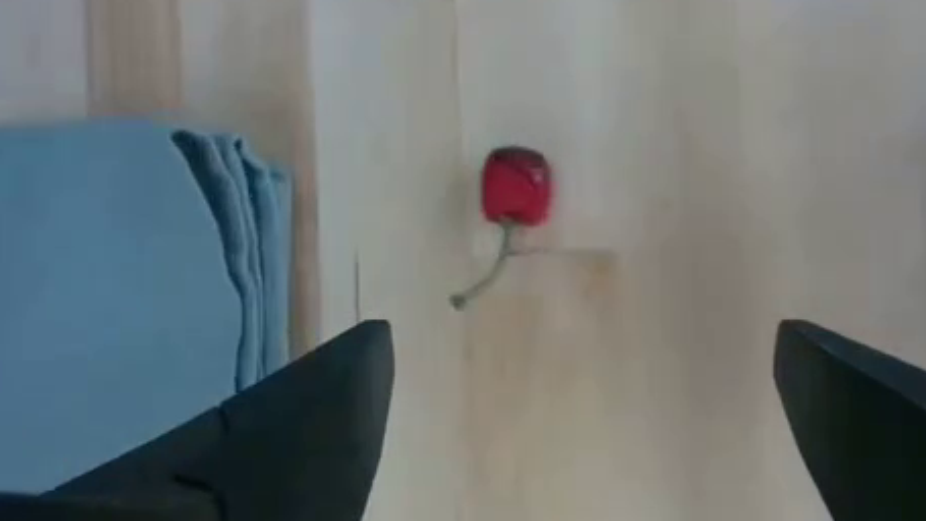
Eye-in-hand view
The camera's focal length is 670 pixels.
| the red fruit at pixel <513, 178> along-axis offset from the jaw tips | 7.9 centimetres. |
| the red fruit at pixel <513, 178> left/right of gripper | Left. |
